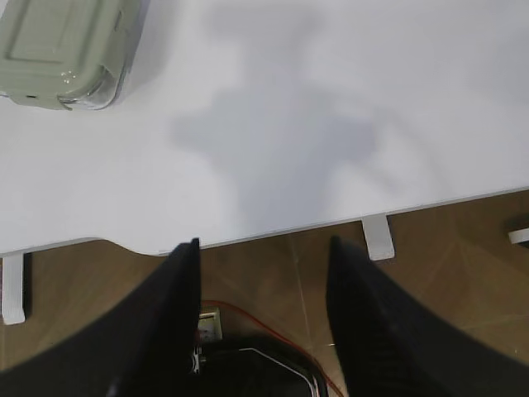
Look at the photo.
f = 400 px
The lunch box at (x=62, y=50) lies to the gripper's left.
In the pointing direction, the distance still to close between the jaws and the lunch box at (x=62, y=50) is 23 cm.
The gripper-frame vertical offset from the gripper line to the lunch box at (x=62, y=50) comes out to 4 cm up.
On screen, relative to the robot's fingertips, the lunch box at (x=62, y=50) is higher.
